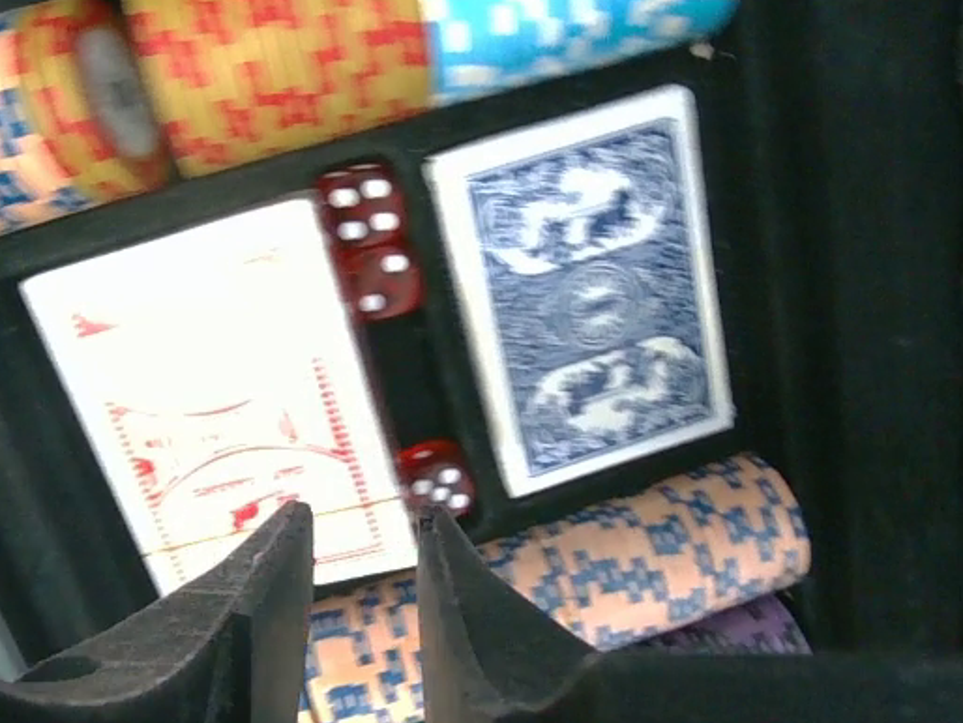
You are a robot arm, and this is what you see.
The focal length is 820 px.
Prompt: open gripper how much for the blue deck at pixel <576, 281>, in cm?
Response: 6.7 centimeters.

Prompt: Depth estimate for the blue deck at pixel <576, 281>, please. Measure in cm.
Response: 20.2 centimeters.

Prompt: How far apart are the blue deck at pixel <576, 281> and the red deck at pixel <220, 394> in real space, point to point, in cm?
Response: 9.1 centimeters.

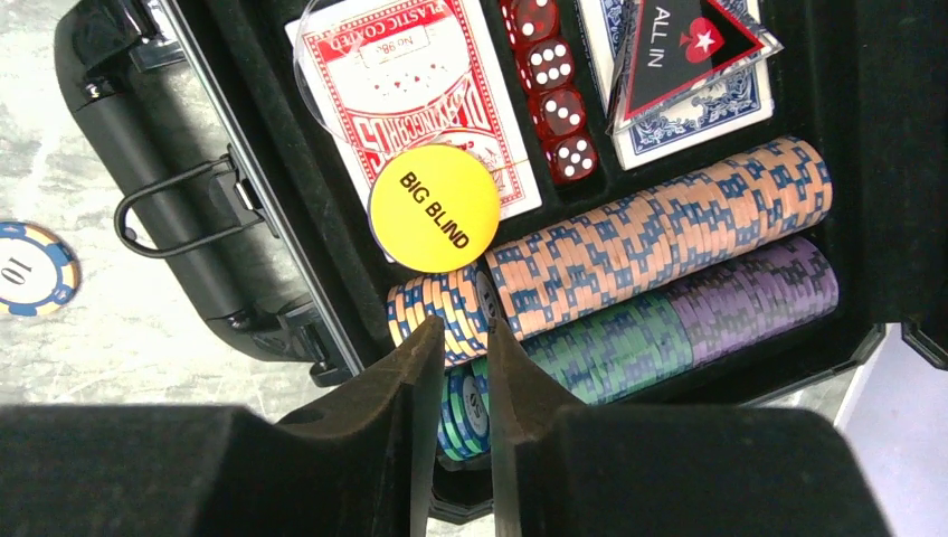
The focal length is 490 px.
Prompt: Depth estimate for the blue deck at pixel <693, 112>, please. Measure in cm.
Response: 19.1 centimeters.

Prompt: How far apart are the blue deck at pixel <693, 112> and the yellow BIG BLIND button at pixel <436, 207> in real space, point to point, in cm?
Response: 10.8 centimeters.

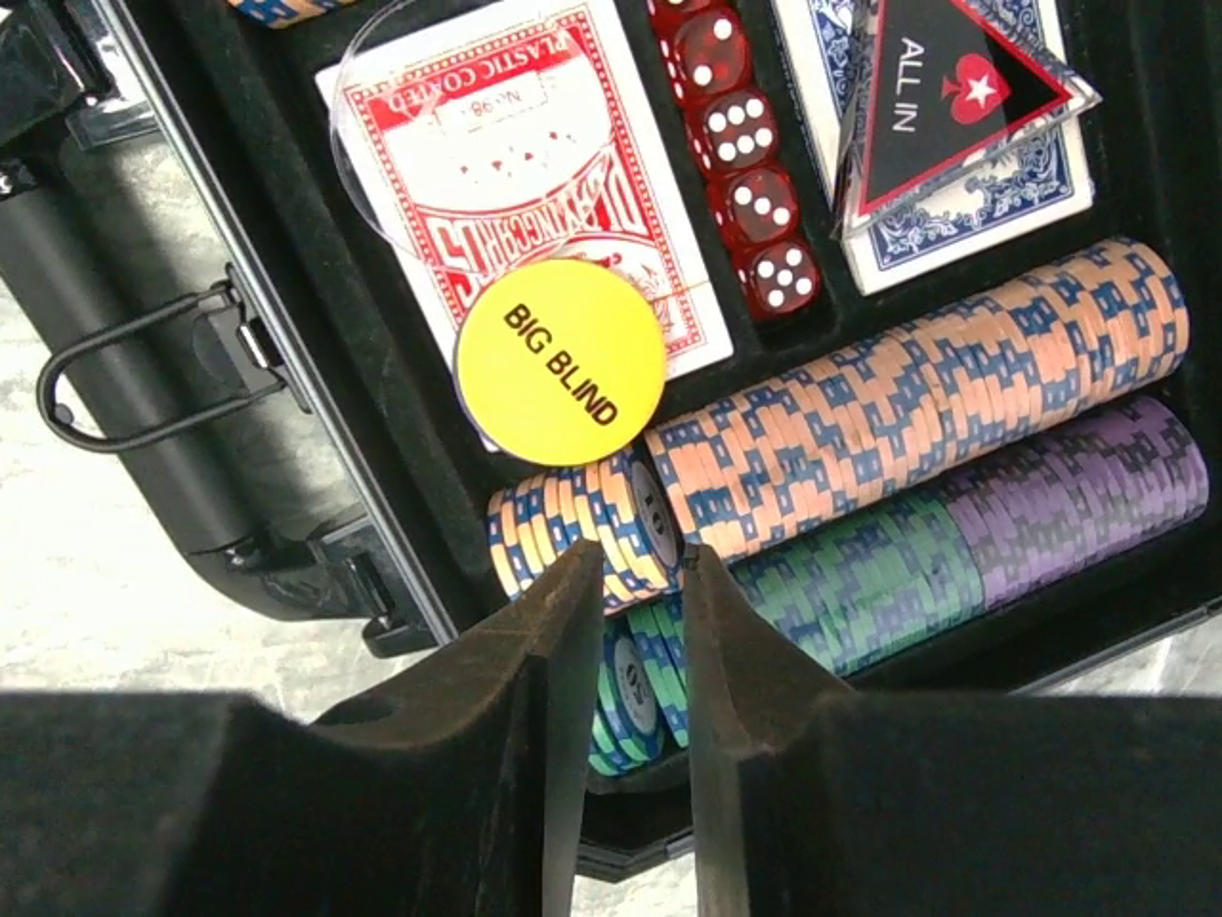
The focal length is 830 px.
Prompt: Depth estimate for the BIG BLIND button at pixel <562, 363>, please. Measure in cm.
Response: 19.0 centimeters.

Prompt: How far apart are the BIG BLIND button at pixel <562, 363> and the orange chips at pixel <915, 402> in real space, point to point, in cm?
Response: 8.4 centimeters.

